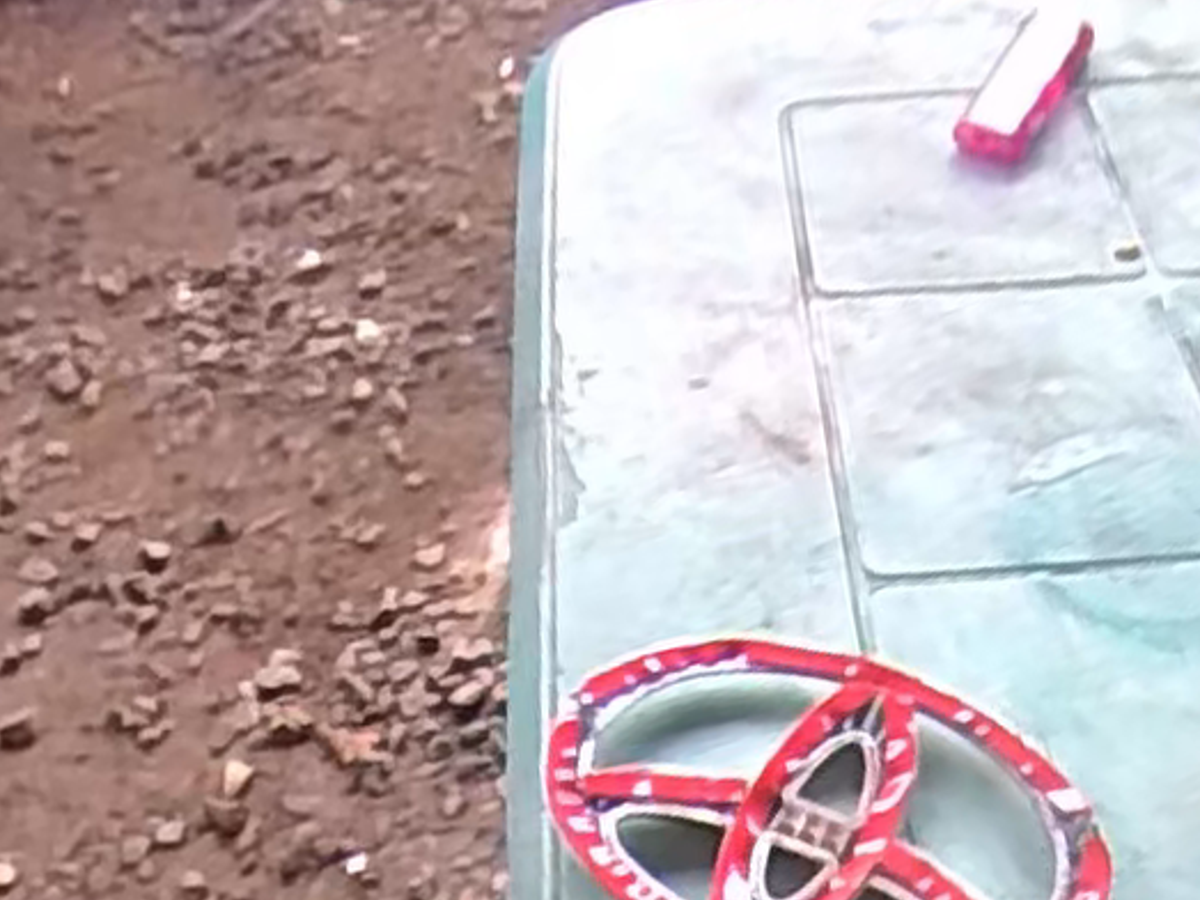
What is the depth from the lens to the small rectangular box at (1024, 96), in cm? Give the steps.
Edges: (1076, 12), (977, 161)
Actual span across the line of sight ≈ 5.7 cm
Span in the image = √((1076 - 977)² + (161 - 12)²) = 179 px
Focal length ≈ 1600 px
Distance = focal length × actual span / span in the image = 1600 × 5.7 / 179 = 50.9 cm
